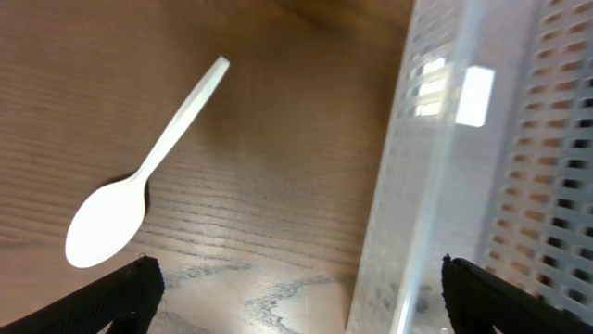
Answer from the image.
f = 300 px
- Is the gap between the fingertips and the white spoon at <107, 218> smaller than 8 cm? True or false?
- False
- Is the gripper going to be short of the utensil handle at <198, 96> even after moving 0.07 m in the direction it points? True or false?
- True
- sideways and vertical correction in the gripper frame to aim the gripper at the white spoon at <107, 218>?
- To center the white spoon at <107, 218> on the tool axis, the gripper moves 13.3 cm left and 5.2 cm down.
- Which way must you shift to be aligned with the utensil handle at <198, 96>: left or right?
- Left, no doubt.
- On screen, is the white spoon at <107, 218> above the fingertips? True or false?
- True.
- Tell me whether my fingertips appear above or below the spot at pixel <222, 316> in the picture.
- In the picture, the fingertips are above the spot at pixel <222, 316>.
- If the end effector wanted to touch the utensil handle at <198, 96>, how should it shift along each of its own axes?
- It's 7.0 cm left, 2.4 cm up and 14.0 cm forward in the gripper's frame.
